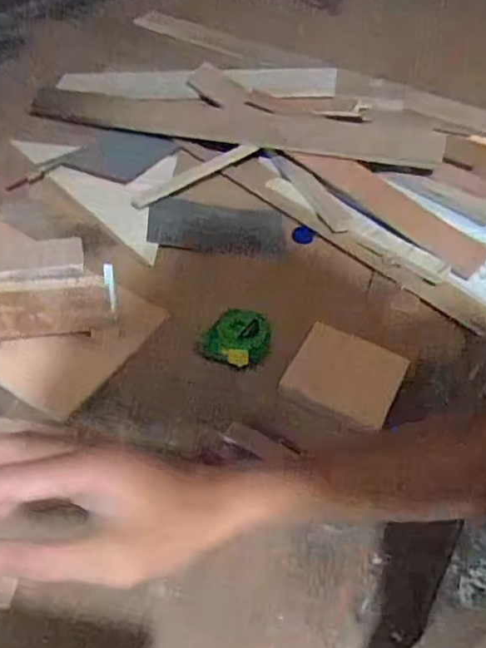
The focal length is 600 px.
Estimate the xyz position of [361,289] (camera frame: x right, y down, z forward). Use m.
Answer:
(0.156, -0.046, 0.788)

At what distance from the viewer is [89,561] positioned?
0.285 meters

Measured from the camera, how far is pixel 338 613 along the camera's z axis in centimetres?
51.4

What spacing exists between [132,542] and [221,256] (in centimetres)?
58.1

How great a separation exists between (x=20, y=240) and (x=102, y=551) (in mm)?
581

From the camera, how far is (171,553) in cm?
29.8

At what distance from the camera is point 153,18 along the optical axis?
4.263 feet

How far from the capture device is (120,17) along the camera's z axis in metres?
1.330

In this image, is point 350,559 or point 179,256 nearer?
point 350,559

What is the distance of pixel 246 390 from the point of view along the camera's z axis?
65.7cm

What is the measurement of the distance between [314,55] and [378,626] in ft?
3.942

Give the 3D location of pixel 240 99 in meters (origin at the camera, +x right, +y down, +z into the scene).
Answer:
(-0.005, -0.367, 0.968)

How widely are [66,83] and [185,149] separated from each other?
27.4 centimetres

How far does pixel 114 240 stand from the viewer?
0.822 m

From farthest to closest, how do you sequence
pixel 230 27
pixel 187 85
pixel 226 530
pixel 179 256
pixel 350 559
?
pixel 230 27, pixel 187 85, pixel 179 256, pixel 350 559, pixel 226 530

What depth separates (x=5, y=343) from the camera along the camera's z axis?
65.2 centimetres

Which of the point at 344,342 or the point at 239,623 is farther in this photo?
the point at 344,342

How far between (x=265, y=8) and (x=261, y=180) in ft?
1.571

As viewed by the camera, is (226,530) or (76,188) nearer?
(226,530)

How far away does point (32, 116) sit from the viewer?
102.7cm

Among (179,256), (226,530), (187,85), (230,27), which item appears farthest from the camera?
(230,27)

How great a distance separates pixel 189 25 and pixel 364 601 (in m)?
1.201

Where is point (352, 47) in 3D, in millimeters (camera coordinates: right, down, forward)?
(233, -590, 1270)
